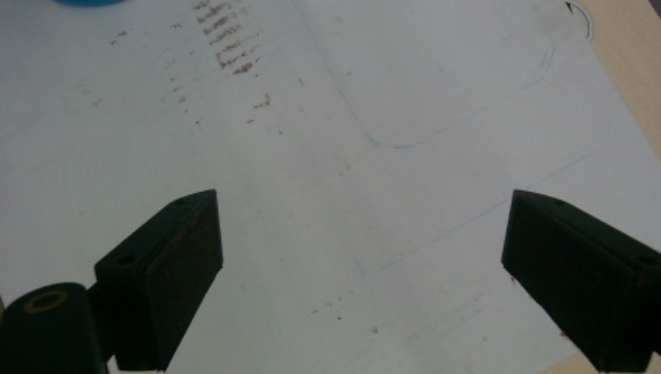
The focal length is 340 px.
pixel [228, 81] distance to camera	27.2 cm
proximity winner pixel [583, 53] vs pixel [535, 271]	pixel [535, 271]
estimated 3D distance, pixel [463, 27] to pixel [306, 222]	20.8 cm
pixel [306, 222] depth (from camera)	26.2 cm
